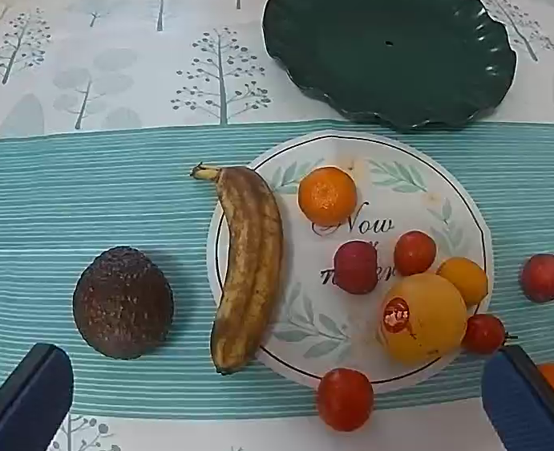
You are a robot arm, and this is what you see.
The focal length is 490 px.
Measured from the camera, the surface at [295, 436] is 27.7 cm away.
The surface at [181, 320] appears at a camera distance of 31.3 cm.
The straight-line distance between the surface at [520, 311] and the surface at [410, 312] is 10.9 cm.
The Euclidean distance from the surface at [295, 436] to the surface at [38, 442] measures 21.2 cm.
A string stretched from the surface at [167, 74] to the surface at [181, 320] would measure 23.3 cm.
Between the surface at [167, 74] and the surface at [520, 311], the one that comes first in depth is the surface at [520, 311].
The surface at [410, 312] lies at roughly 26.8 cm from the camera.
